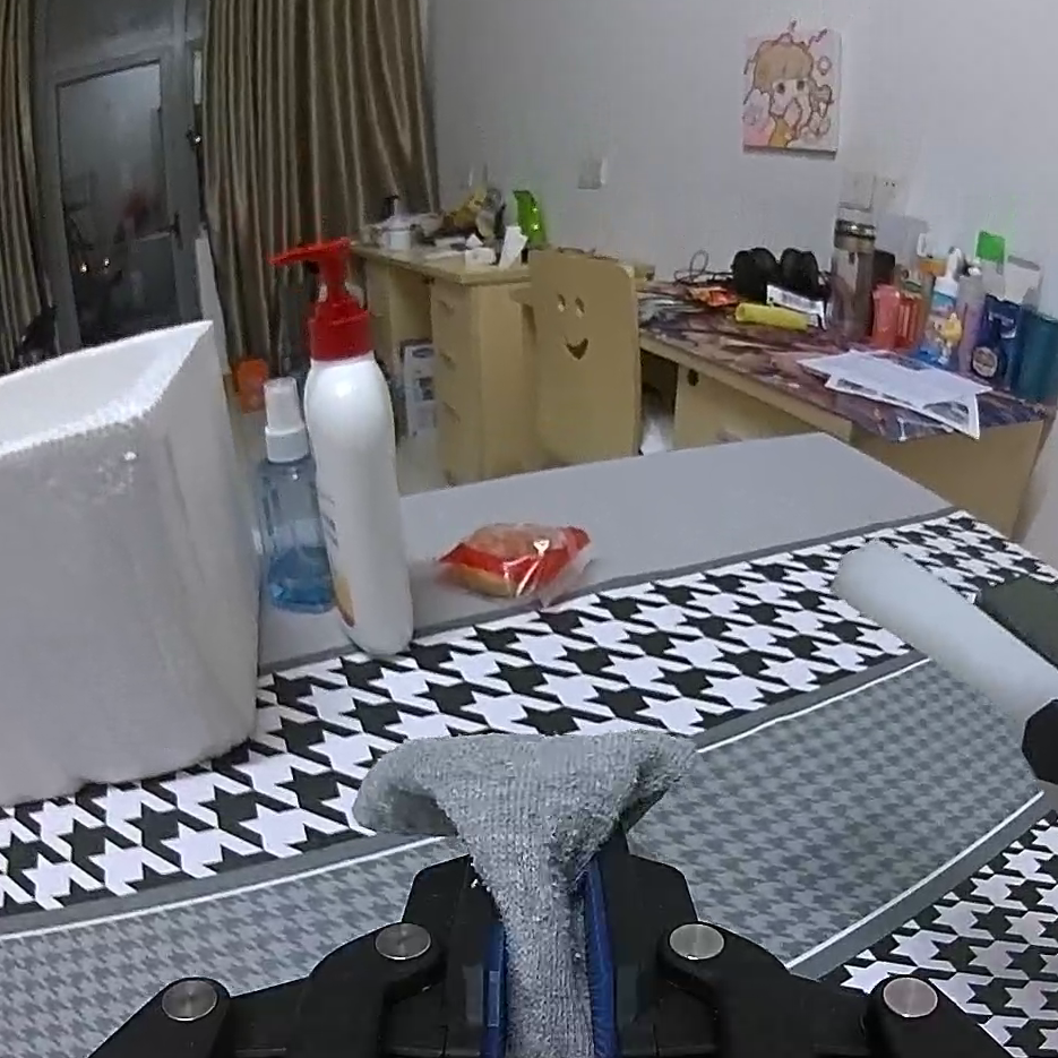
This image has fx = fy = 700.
**Question:** Of the two, the white foam box located at 33,576 and the red snack packet, which one is farther back? Tell me briefly.
**Answer:** The farther one is the red snack packet.

**Question:** Work out how far the small blue bottle is from the camera's viewpoint. Tell me briefly.
**Answer:** About 370 mm.

**Question:** The red snack packet, length end to end? Tell me briefly.
**Answer:** Around 80 mm, longest side.

